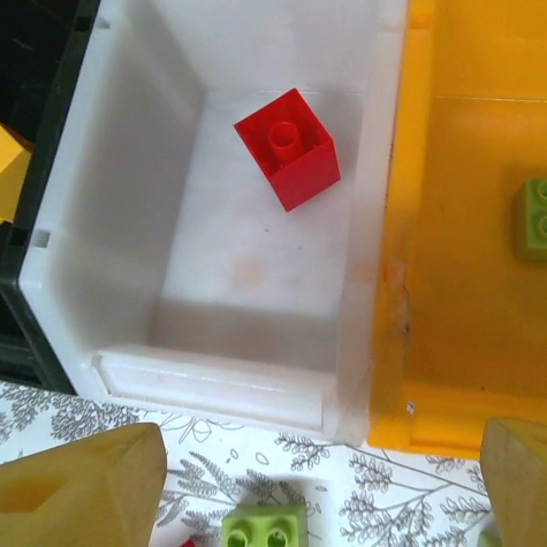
[request] How far to the side of the end effector does the two-stud green brick near [263, 526] lie? Answer in centimeters.
[reply] left: 2.2
[request] Measured only along the gripper's pointing direction, how far away from the fingertips is the two-stud green brick near [263, 526]? Answer in centimeters. Leave out the unit.
[reply] 4.8
[request] Using the camera on my hand, how far up or down is the two-stud green brick near [263, 526] from where I point? Answer in centimeters.
[reply] down: 9.5
